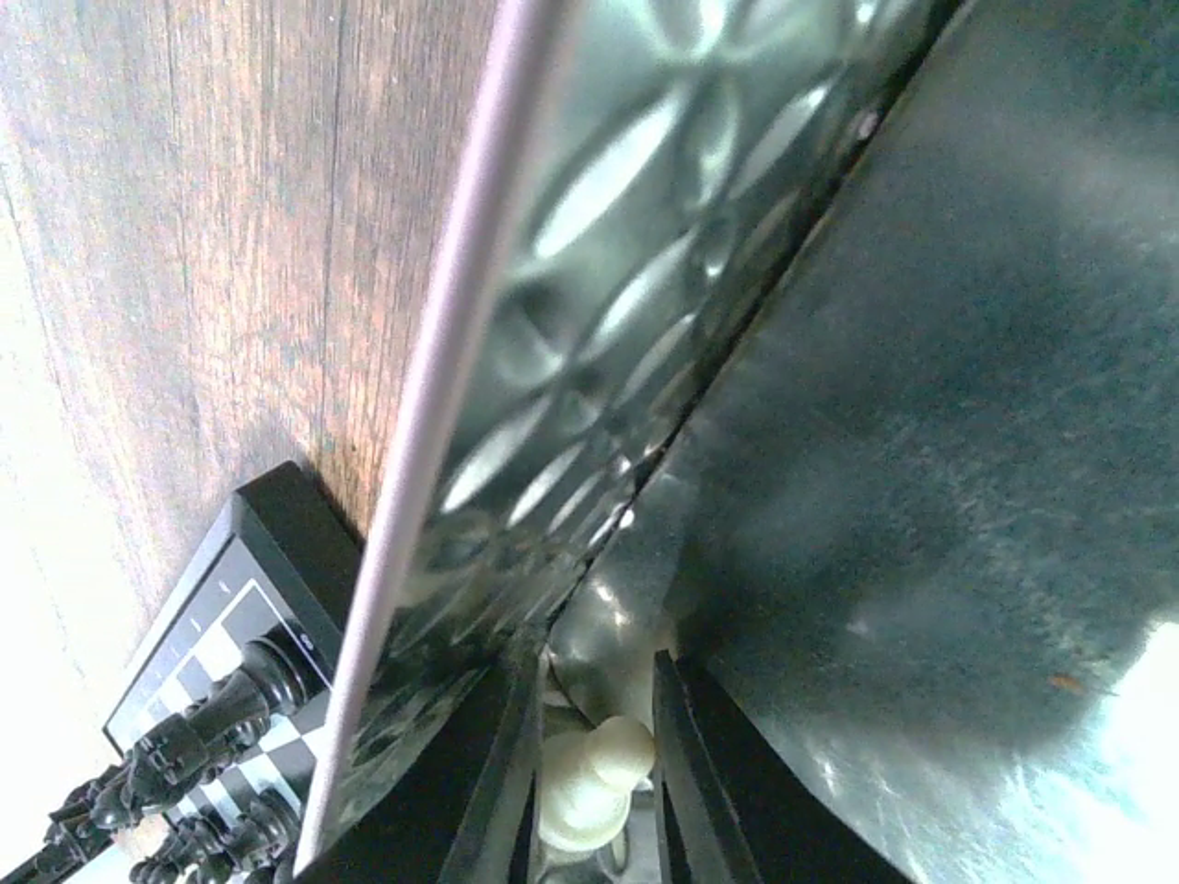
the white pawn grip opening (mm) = 13
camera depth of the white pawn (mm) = 90
